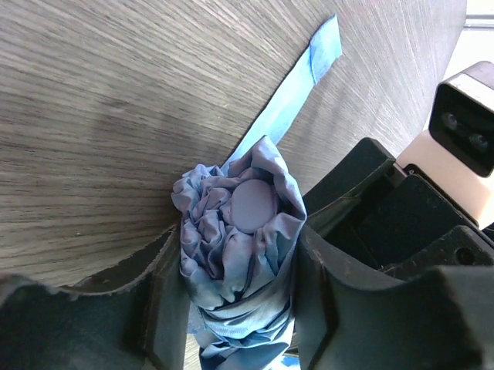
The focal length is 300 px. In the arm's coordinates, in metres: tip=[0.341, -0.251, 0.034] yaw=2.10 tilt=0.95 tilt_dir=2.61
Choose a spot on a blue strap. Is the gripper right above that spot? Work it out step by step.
Blue strap: at (273, 122)
Going straight down, the gripper lands at: (206, 207)
Error right in the image: about 0.057 m
Error up in the image: about 0.035 m
Image right, in the arm's axes = (cos(yaw), sin(yaw)) = (cos(2.10), sin(2.10)) = (-0.505, 0.863)
Image up, in the arm's axes = (-sin(yaw), cos(yaw)) = (-0.863, -0.505)
Move = error right * image right + error up * image up = 0.057 * (-0.505, 0.863) + 0.035 * (-0.863, -0.505) = (-0.059, 0.032) m
New position = tip + move = (0.341, -0.251) + (-0.059, 0.032) = (0.282, -0.219) m
Length of the move = sqrt((-0.059)^2 + 0.032^2) = 0.067 m
Lined up (within 0.02 m)? 0.067 >= 0.02, so no
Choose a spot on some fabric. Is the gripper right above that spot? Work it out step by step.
Fabric: at (235, 271)
Going straight down, the gripper lands at: (206, 207)
Error right in the image: about -0.039 m, after correcting for the viewing angle (in raw pixels, the point is right of the landing spot)
Error up in the image: about 0.013 m, after correcting for the viewing angle (in raw pixels, the point is below the landing spot)
Image right, in the arm's axes = (cos(yaw), sin(yaw)) = (cos(2.10), sin(2.10)) = (-0.505, 0.863)
Image up, in the arm's axes = (-sin(yaw), cos(yaw)) = (-0.863, -0.505)
Move = error right * image right + error up * image up = -0.039 * (-0.505, 0.863) + 0.013 * (-0.863, -0.505) = (0.008, -0.040) m
New position = tip + move = (0.341, -0.251) + (0.008, -0.040) = (0.349, -0.291) m
Length of the move = sqrt(0.008^2 + (-0.040)^2) = 0.041 m
Lined up (within 0.02 m)? 0.041 >= 0.02, so no
